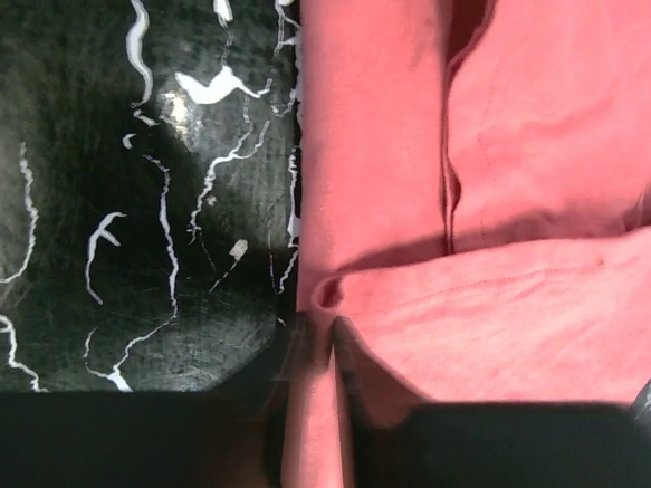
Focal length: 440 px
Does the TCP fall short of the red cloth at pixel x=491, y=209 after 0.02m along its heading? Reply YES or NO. YES
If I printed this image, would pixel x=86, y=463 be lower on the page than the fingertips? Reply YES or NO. YES.
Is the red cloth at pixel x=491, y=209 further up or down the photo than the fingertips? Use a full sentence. In the photo, the red cloth at pixel x=491, y=209 appears further up.
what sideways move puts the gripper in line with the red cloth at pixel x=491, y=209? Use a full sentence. The lateral move that lines the hand up with the red cloth at pixel x=491, y=209 is 0.067m to the right.
